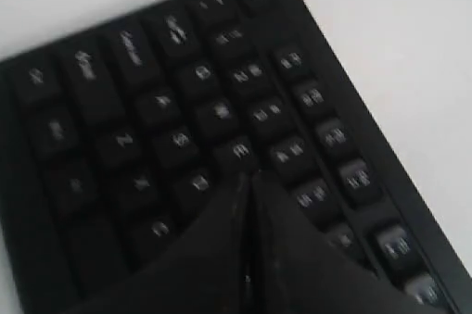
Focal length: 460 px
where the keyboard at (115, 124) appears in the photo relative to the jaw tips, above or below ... above
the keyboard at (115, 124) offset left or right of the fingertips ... left: 1.9 inches
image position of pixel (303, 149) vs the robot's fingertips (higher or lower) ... higher
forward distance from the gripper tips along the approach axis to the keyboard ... 2.4 inches
